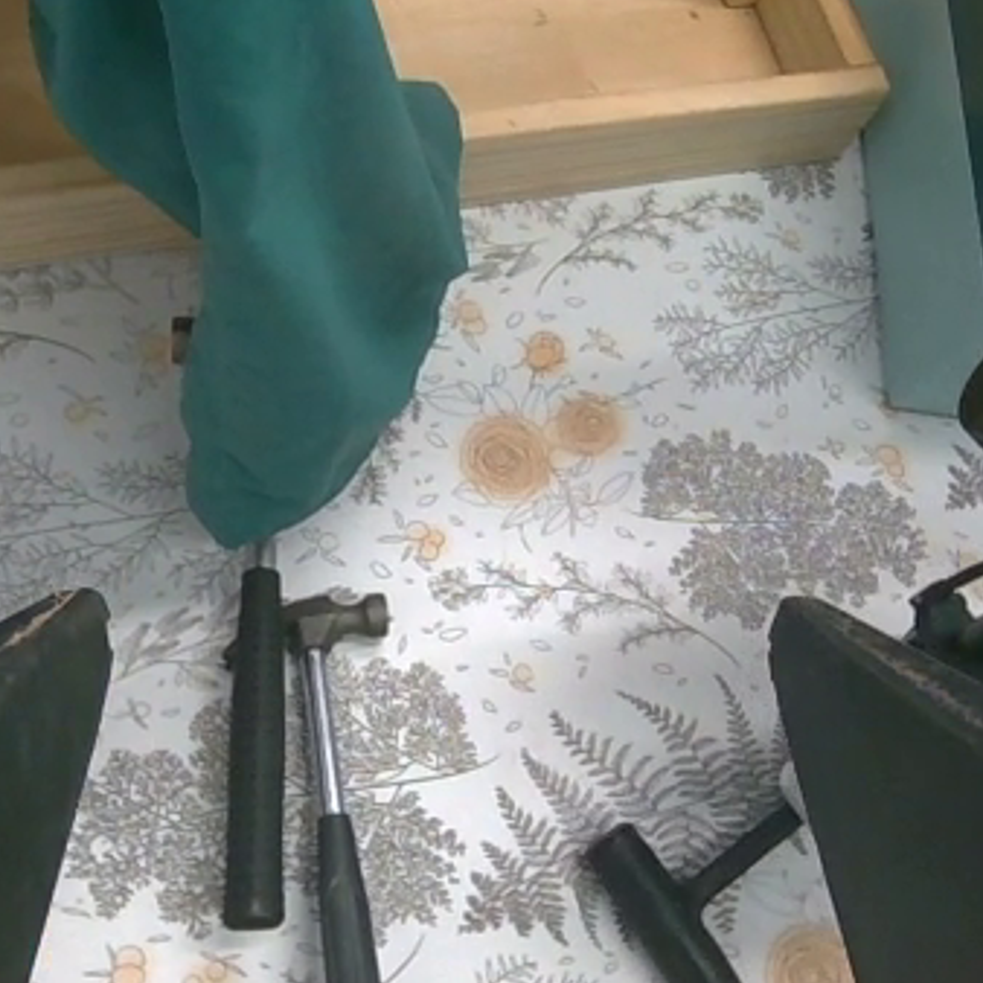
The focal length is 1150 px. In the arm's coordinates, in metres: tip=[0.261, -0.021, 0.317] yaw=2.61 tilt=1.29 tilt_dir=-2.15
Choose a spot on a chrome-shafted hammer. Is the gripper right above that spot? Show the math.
Chrome-shafted hammer: at (327, 821)
Where the gripper would land: (303, 848)
Error right in the picture ≈ 0.007 m
Error up in the picture ≈ 0.006 m
Picture right, in the arm's axes = (cos(yaw), sin(yaw)) = (cos(2.61), sin(2.61)) = (-0.862, 0.507)
Picture up, in the arm's axes = (-sin(yaw), cos(yaw)) = (-0.507, -0.862)
Move = error right · picture right + error up · picture up = 0.007 · (-0.862, 0.507) + 0.006 · (-0.507, -0.862) = (-0.009, -0.002) m
Goal = tip + move = (0.261, -0.021) + (-0.009, -0.002) = (0.252, -0.023) m
Distance to move = √((-0.009)² + (-0.002)²) = 0.009 m
Lined up (within 0.02 m)? 0.009 < 0.02, so yes
